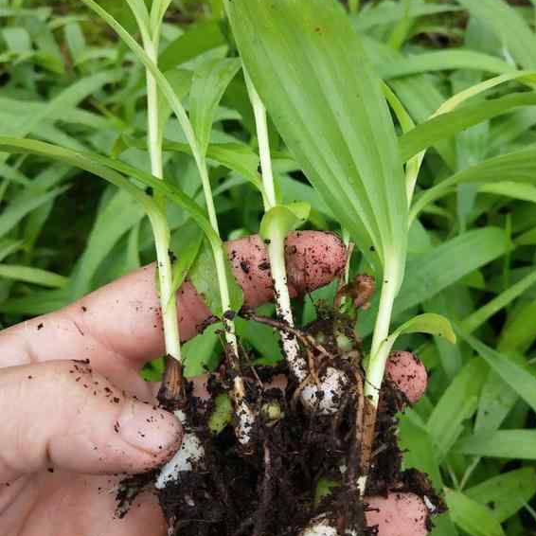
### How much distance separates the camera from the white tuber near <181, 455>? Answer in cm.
24.2

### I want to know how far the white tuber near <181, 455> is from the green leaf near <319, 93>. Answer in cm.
9.0

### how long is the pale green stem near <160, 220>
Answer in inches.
3.1

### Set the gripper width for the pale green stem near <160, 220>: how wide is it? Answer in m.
0.003

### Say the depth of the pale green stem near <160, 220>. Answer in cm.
25.2

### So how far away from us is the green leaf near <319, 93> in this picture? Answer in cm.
23.1

